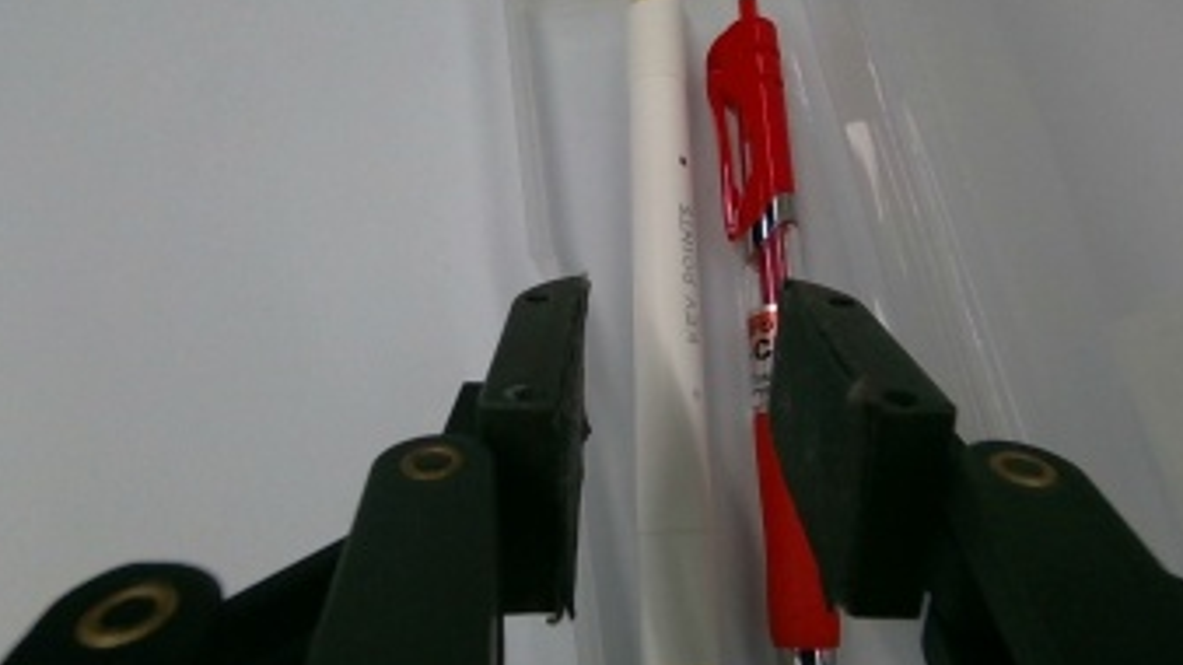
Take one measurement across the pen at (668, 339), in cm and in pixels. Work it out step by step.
Physical size ≈ 1.2 cm
Endpoints: (636, 341), (699, 338)
Size in the image = sqrt((699 - 636)^2 + (341 - 338)^2) = 63 px
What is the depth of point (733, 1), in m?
0.179
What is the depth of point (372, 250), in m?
0.161
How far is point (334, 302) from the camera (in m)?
0.158
